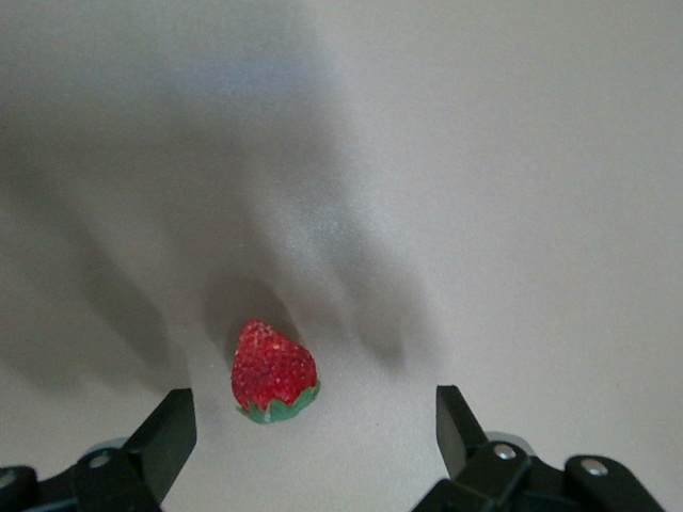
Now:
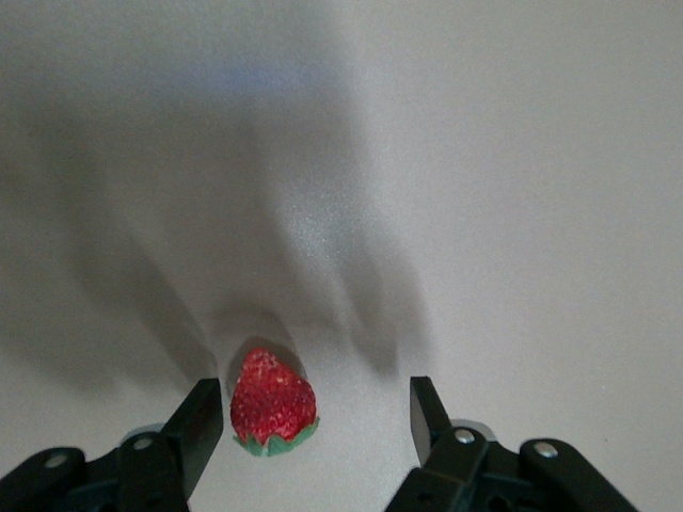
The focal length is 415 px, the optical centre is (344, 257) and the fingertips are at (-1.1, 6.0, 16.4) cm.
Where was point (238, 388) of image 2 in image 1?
[236, 360]
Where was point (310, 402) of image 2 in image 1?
[309, 366]
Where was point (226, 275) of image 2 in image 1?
[213, 254]
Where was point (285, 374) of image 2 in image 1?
[281, 341]
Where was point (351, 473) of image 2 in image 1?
[362, 439]
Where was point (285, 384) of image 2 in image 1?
[282, 350]
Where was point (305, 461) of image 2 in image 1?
[314, 429]
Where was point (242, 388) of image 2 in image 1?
[240, 359]
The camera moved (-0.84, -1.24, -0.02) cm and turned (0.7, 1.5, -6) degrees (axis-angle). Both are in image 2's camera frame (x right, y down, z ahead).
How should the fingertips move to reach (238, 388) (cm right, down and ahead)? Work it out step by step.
Match in image 1: (236, 360)
Lens distortion: small
Without the rotation = (236, 360) rotated by (-0.7, -1.5, 6) degrees = (213, 354)
Parallax in y = 354 - 388 = -34 px
Pixels from centre = 354 - 257 = 97 px
Depth = (focal length * move down - pixels from centre * move ahead) / parallax = (415 * (-1.24) - 97 * (-0.02)) / (-34) = (-514.6 - (-1.94)) / (-34) = -512.66 / (-34) = 15.1 cm
Right of the camera = (x - centre x) * depth / focal length = (238 - 344) * 15.1 / 415 = -3.9 cm
Down from the camera = (y - centre y) * depth / focal length = (388 - 257) * 15.1 / 415 = 4.8 cm
Offset = (right, down, depth) - fingertips = (-3.9, 4.8, 15.1) - (-1.1, 6.0, 16.4) = (-2.8, -1.2, -1.3) cm
Would the fingertips close on that exact spot? maybe
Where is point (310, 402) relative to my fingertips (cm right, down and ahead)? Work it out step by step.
Match in image 1: (309, 366)
Lens distortion: small
Without the rotation = (309, 366) rotated by (-0.7, -1.5, 6) degrees = (286, 367)
Parallax in y = 367 - 402 = -35 px
Pixels from centre = 367 - 257 = 110 px
Depth = (focal length * move down - pixels from centre * move ahead) / parallax = (415 * (-1.24) - 110 * (-0.02)) / (-35) = (-514.6 - (-2.2)) / (-35) = -512.4 / (-35) = 14.6 cm
Right of the camera = (x - centre x) * depth / focal length = (310 - 344) * 14.6 / 415 = -1.2 cm
Down from the camera = (y - centre y) * depth / focal length = (402 - 257) * 14.6 / 415 = 5.1 cm
Offset = (right, down, depth) - fingertips = (-1.2, 5.1, 14.6) - (-1.1, 6.0, 16.4) = (-0.1, -0.9, -1.8) cm
Would the fingertips close on that exact spot? maybe
